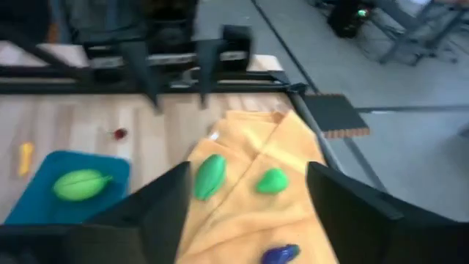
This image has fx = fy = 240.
### Identify whether the green fruit @ (x=82, y=183) is left or right of the gripper in the image. Reply in plain English.
Left, judging by the image.

### would 7 inches of forward travel leave the gripper short of the cloth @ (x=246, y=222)
yes

### Tell me the along-axis distance from the gripper's tips to the green fruit @ (x=82, y=183). In inches, please. Reply in plain English.
The green fruit @ (x=82, y=183) is 8.4 inches ahead.

### How far above or below the gripper's pointing line is the green fruit @ (x=82, y=183) in the wrist camera image, in inches? Reply in plain English.
Moving 5.8 inches down aligns it.

